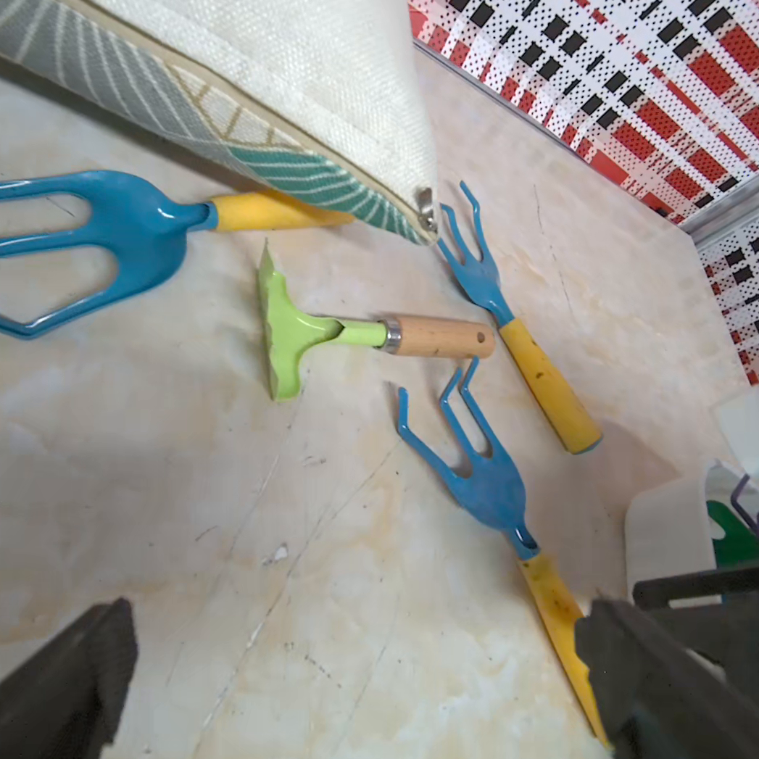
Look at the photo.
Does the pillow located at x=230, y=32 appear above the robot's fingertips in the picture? yes
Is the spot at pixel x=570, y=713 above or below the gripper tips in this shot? below
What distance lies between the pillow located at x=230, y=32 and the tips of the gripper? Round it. 7in
